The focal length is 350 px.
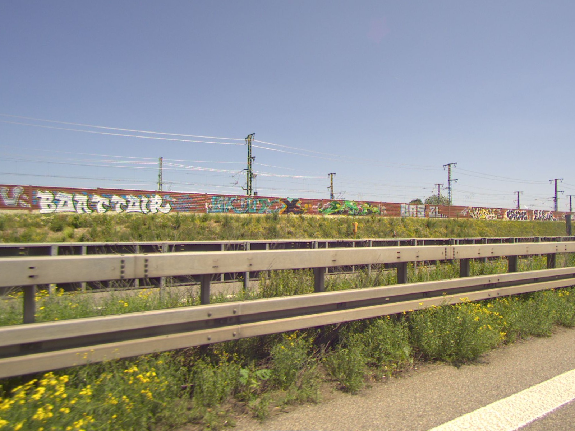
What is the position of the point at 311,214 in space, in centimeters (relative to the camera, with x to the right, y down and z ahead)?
(287, -7, 4253)

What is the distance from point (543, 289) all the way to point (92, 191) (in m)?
35.2

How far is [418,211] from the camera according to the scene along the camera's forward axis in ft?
177

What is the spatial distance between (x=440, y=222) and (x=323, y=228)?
72.8 ft

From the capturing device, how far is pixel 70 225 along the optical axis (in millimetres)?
28406

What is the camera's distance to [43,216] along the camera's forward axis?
29.0 meters

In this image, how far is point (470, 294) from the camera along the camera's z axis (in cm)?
470

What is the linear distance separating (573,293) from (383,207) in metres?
45.5

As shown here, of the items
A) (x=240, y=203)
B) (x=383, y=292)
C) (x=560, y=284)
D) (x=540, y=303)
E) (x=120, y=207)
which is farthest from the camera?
(x=240, y=203)

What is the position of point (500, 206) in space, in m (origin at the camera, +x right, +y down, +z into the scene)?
(39.57, -1.64, 64.80)

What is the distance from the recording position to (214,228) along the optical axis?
33.7 metres

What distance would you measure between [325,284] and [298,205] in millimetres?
38059

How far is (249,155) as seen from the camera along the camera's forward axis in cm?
4946

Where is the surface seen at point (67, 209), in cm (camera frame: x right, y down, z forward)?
(-1949, -54, 3191)

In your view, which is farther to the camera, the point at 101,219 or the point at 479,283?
the point at 101,219

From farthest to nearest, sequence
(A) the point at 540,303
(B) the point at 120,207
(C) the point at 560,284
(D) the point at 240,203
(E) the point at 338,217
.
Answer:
1. (E) the point at 338,217
2. (D) the point at 240,203
3. (B) the point at 120,207
4. (C) the point at 560,284
5. (A) the point at 540,303

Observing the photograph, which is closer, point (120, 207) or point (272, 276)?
point (272, 276)

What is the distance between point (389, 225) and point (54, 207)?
35.6 meters

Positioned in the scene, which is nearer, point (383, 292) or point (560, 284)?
point (383, 292)

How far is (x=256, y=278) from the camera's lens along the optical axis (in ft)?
15.9

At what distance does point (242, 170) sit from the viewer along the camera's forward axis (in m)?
54.2

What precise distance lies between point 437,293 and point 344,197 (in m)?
42.9

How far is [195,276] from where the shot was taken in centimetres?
325
